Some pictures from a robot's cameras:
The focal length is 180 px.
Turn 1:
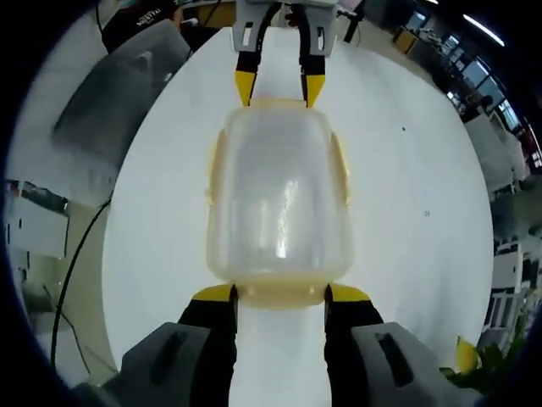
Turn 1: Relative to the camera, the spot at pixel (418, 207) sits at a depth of 27 cm.
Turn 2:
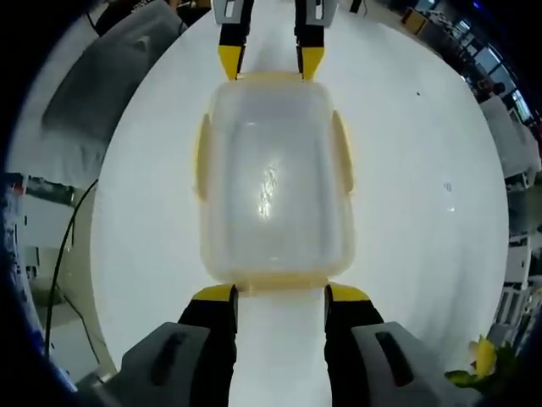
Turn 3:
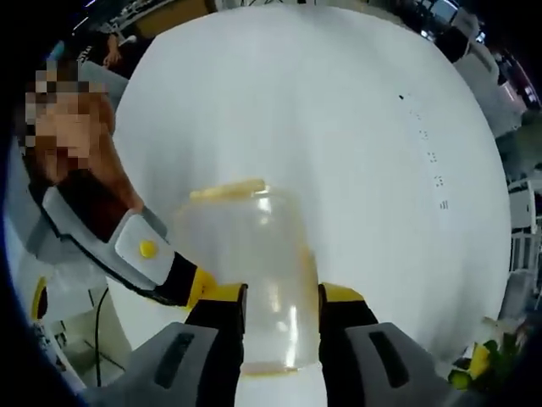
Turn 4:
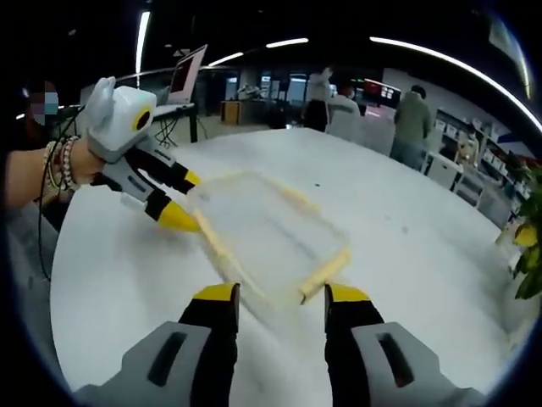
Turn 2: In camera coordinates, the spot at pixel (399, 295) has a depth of 18 cm.
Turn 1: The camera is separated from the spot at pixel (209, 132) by 27 cm.
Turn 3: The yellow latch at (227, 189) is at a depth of 20 cm.
